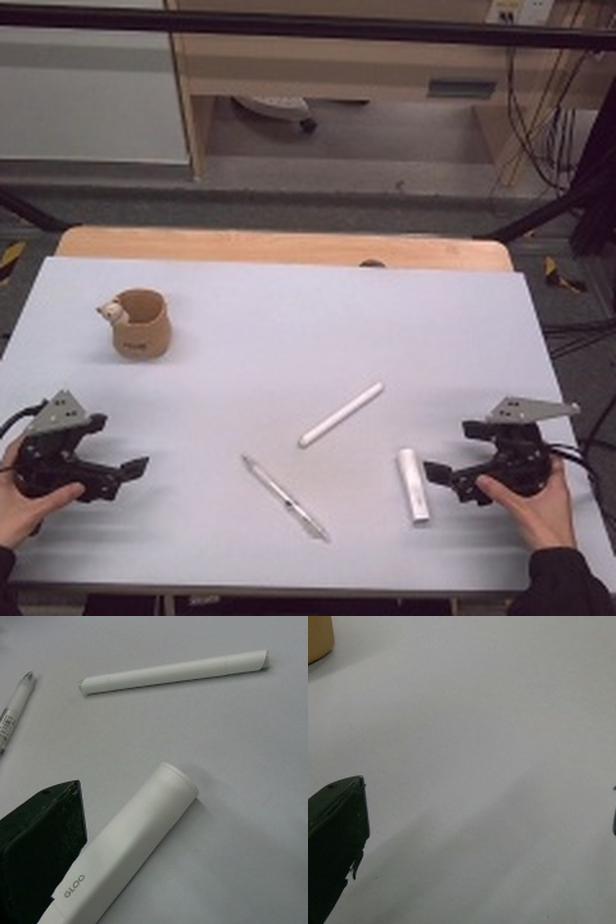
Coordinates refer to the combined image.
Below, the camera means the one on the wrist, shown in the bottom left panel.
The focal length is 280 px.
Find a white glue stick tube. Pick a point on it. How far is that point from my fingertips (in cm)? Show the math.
Where the fingertips would meet: pixel (215, 786), depth ≈ 11.2 cm
White glue stick tube: pixel (132, 837), depth ≈ 12.2 cm
Forward = object depth − fingertip depth = 12.2 − 11.2 = 1.0 cm
Right of the fingertips ≈ -3.5 cm
Down from the fingertips ≈ 2.3 cm
Straight-line distance = √(forward² + right² + down²) = √(1.0² + (-3.5)² + 2.3²) = 4.3 cm
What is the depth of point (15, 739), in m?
0.215
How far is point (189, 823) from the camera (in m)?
0.140
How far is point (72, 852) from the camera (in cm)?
8.1
